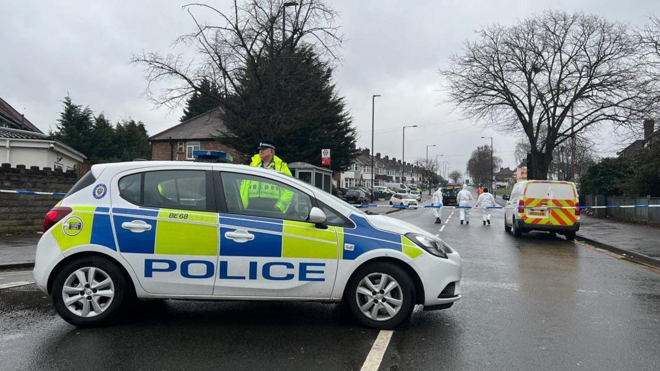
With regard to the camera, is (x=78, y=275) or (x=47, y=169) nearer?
(x=78, y=275)

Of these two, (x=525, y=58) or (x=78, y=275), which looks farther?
(x=525, y=58)

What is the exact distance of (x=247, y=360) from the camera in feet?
12.6

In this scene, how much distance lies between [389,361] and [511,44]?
1318 inches

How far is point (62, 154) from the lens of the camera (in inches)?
922

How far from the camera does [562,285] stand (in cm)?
709

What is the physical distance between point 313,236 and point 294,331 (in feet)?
3.02

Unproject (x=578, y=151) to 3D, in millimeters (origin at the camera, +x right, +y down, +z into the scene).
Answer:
(26845, -3676, 52219)

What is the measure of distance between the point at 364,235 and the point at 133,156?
52.6 meters

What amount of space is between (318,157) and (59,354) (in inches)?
1189

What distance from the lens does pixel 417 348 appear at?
4148 mm

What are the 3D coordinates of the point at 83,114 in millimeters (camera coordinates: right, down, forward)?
(-25675, -7365, 50406)

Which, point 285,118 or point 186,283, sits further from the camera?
point 285,118

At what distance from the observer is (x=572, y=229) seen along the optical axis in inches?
542

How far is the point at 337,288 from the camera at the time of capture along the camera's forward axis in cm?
456

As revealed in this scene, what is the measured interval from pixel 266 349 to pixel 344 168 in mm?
35349

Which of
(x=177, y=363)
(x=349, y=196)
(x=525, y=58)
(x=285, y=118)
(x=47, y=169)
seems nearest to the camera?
(x=177, y=363)

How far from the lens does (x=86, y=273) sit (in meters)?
4.58

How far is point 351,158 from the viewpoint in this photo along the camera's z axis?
127ft

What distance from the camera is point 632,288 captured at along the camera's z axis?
6.98 m

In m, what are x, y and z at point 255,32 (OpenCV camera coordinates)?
(-3.38, -6.93, 21.89)

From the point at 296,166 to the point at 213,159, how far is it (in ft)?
44.7

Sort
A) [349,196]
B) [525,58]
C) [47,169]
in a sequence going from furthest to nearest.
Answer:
[349,196] → [525,58] → [47,169]
